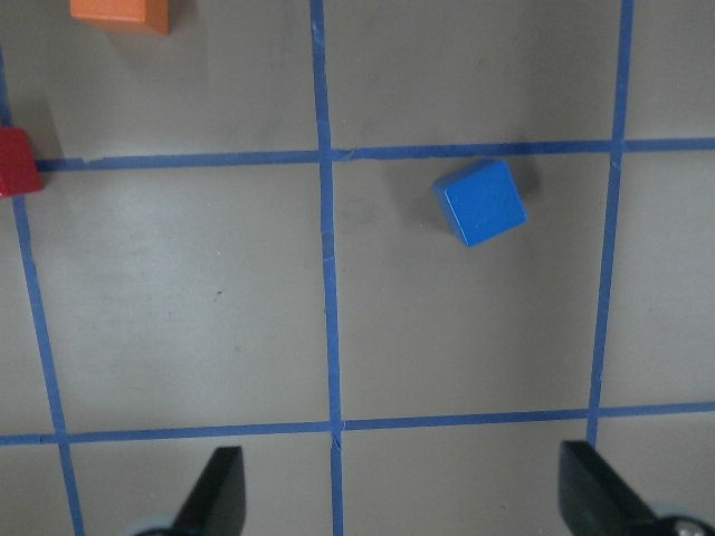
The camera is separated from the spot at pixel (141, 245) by 43 cm.
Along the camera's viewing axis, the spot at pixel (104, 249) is 43 cm out.
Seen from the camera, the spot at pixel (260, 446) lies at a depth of 48 cm.
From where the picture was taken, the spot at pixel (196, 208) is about 42 cm away.
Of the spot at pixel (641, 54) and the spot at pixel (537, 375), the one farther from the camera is the spot at pixel (537, 375).
